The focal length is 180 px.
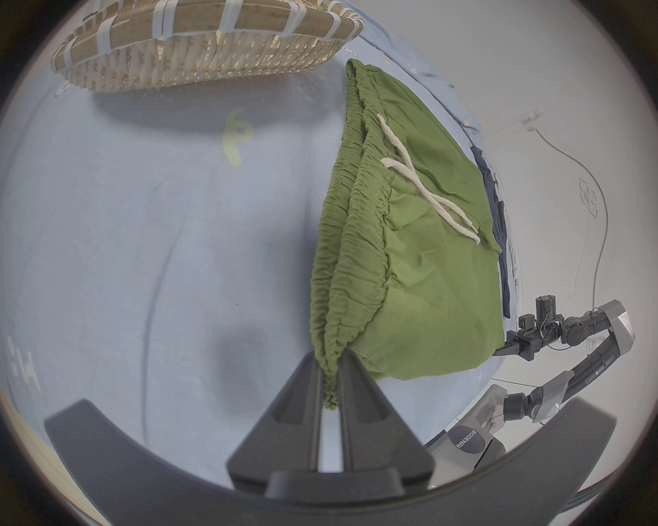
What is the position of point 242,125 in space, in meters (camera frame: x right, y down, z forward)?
(-0.062, -0.099, 0.099)

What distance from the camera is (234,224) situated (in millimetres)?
91

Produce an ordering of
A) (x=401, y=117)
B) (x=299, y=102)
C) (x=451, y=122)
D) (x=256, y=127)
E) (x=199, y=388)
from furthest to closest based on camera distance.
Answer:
(x=451, y=122)
(x=401, y=117)
(x=299, y=102)
(x=256, y=127)
(x=199, y=388)

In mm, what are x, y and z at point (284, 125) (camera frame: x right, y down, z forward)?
(-35, -109, 116)

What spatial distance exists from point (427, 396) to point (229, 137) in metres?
0.31

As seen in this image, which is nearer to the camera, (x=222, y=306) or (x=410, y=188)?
(x=222, y=306)

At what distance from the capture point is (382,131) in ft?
0.45

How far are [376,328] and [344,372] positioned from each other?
29mm

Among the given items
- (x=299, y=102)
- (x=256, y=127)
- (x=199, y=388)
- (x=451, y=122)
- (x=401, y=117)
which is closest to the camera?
(x=199, y=388)

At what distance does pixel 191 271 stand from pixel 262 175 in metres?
0.07

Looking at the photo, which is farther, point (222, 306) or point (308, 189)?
point (308, 189)

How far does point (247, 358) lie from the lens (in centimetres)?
8.4

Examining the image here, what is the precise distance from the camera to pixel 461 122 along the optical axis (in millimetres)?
533

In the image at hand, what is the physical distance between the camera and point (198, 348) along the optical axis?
72mm

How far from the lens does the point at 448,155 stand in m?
0.19

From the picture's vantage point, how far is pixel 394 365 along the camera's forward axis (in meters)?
0.10

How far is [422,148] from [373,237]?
16.4cm

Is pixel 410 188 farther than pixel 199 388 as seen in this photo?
Yes

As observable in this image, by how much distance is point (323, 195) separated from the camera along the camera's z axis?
0.409 feet

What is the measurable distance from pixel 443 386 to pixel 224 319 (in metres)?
0.27

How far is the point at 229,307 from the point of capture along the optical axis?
3.29 inches

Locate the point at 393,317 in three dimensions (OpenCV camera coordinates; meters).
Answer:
(0.035, 0.030, 0.091)

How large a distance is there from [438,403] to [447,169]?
0.31 m
